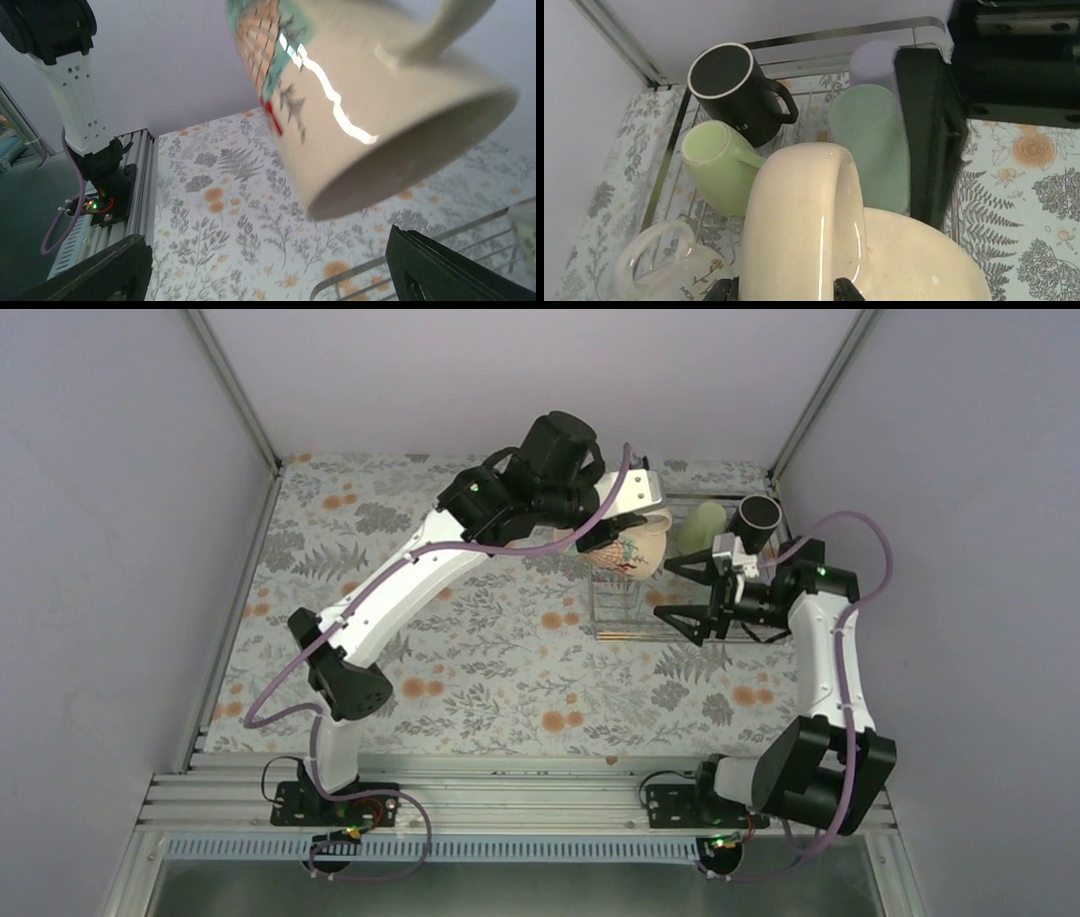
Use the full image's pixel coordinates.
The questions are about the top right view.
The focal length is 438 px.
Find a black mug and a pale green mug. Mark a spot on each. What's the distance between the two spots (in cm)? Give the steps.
Black mug: pixel (733, 91), depth ~ 47.7 cm
Pale green mug: pixel (716, 167), depth ~ 44.8 cm
Offset in the image plane ~ 8.3 cm
Depth offset = 47.7 - 44.8 = 2.9 cm
Distance = sqrt(offset in the image plane**2 + depth offset**2) = sqrt(8.3**2 + 2.9**2) = 8.8 cm
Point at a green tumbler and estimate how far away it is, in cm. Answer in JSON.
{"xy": [871, 145], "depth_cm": 36.7}
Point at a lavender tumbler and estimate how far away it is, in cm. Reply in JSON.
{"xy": [871, 62], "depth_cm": 43.1}
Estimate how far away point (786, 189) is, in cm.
9.0
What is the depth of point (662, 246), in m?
0.423
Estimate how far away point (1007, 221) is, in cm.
43.6
